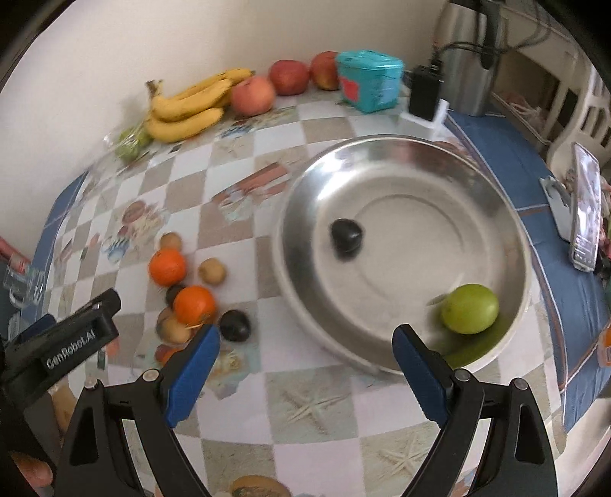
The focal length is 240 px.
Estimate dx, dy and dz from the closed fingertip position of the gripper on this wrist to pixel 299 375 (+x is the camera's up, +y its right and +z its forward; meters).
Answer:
(-0.050, -0.005, 0.036)

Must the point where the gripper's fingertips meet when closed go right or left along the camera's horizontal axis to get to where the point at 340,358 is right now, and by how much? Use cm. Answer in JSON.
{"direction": "right", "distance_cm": 2.1}

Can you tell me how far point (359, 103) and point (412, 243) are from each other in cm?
23.3

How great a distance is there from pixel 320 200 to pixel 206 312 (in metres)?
0.14

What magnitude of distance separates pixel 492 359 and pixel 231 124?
436 mm

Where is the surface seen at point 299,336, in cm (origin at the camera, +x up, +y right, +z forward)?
(-5.7, -0.4, 17.8)

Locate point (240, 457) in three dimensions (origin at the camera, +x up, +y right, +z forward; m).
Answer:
(-0.159, -0.052, 0.138)

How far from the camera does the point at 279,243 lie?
0.582 ft

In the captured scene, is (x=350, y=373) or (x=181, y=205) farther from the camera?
(x=181, y=205)

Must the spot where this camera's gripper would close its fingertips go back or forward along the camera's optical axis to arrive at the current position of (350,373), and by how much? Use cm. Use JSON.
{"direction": "forward", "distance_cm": 3.1}

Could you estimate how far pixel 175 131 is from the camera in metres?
0.31

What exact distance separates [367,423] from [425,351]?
10.4cm

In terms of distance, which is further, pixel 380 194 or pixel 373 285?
pixel 380 194

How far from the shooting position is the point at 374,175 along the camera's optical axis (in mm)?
229

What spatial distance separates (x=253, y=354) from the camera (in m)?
0.18

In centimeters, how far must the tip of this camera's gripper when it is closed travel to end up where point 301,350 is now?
5.4

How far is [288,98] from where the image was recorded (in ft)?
1.11

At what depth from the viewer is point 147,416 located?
4.6 cm

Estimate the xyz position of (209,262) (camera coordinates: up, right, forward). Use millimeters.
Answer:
(1, -83, 194)

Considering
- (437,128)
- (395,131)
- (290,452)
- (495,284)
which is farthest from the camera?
(395,131)

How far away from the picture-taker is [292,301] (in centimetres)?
15.7

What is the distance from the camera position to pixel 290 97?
0.34 metres

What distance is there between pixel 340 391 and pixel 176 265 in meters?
0.18

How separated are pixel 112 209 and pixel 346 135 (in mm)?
388

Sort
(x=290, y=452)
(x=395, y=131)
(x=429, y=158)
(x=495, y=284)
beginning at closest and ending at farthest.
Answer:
(x=290, y=452) → (x=495, y=284) → (x=429, y=158) → (x=395, y=131)

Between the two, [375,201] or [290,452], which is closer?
[290,452]

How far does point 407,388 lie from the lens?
0.485 ft
